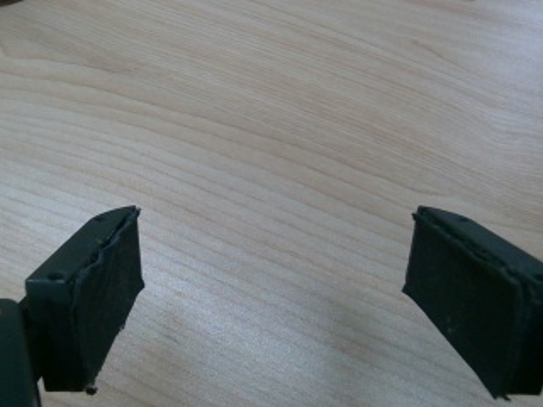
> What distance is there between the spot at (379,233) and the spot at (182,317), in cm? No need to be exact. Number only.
8
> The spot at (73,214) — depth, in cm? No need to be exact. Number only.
14
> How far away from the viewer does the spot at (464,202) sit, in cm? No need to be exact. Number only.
16
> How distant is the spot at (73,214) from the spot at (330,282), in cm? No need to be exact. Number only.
10
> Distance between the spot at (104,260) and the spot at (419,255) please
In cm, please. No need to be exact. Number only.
7
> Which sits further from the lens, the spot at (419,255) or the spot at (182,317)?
spot at (182,317)
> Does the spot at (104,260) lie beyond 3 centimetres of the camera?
Yes
